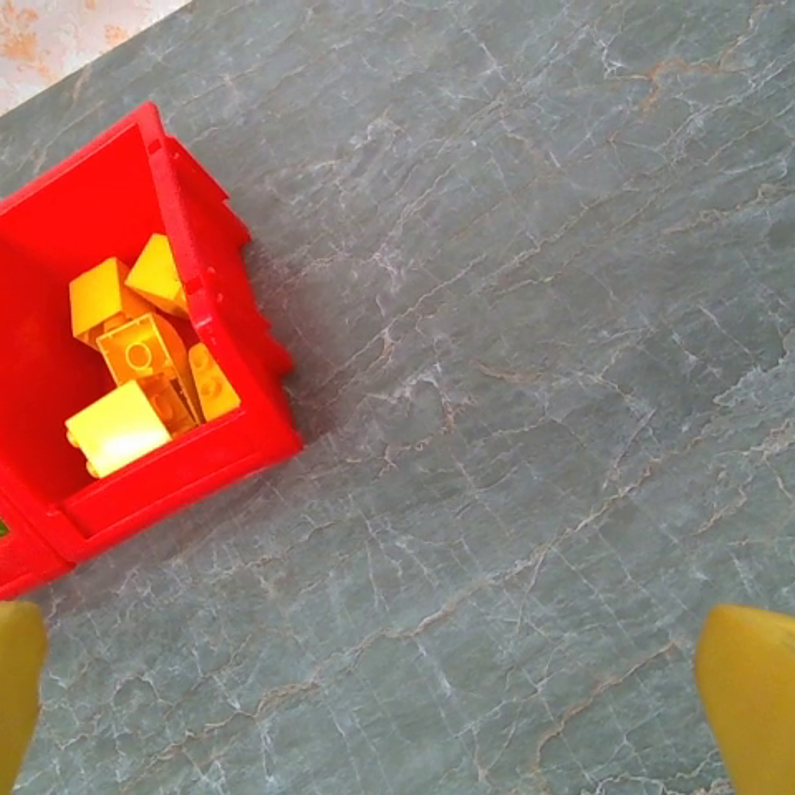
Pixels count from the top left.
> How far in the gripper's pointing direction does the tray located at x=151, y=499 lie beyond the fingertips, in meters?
~0.157m
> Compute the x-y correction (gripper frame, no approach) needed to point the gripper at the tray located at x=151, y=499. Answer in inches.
3.7in left and 3.5in down
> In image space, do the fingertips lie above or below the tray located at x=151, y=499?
below
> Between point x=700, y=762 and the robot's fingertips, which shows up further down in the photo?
point x=700, y=762
